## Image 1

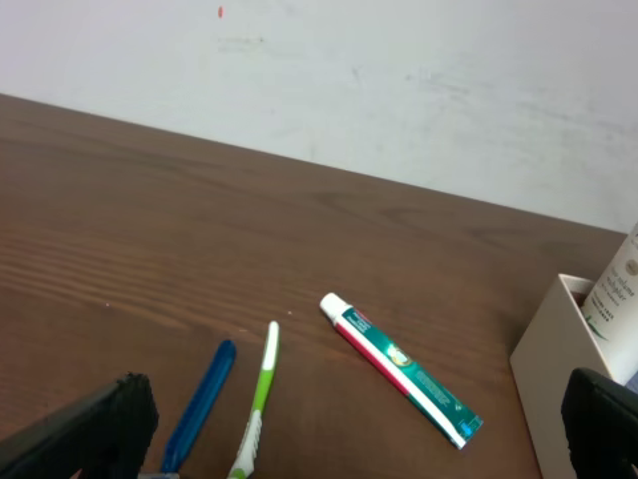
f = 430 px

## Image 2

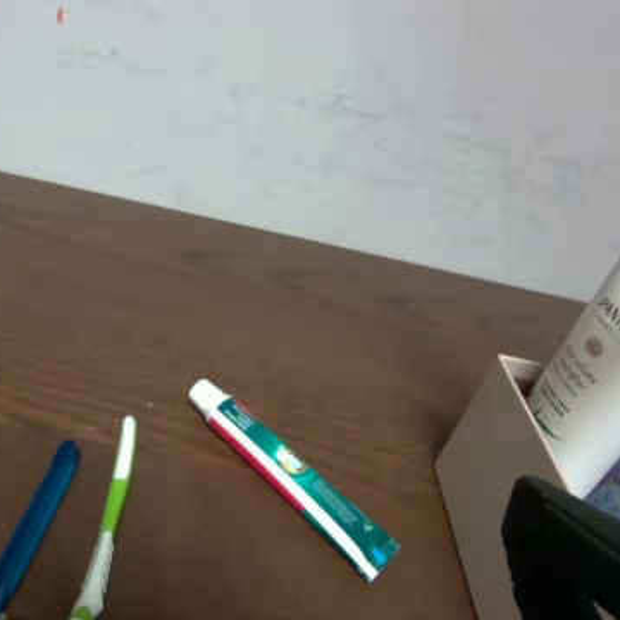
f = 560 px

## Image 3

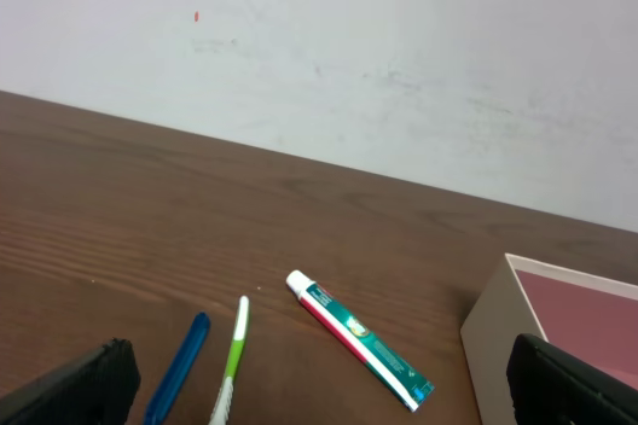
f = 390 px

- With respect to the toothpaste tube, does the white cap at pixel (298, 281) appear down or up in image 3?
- up
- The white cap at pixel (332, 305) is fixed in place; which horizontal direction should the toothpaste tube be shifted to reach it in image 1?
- left
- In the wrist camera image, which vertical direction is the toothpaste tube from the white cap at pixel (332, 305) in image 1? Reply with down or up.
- down
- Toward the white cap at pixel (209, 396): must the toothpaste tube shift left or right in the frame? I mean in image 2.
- left
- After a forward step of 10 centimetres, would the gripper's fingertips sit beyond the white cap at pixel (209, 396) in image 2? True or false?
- false
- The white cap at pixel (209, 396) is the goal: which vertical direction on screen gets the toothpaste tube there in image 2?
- up
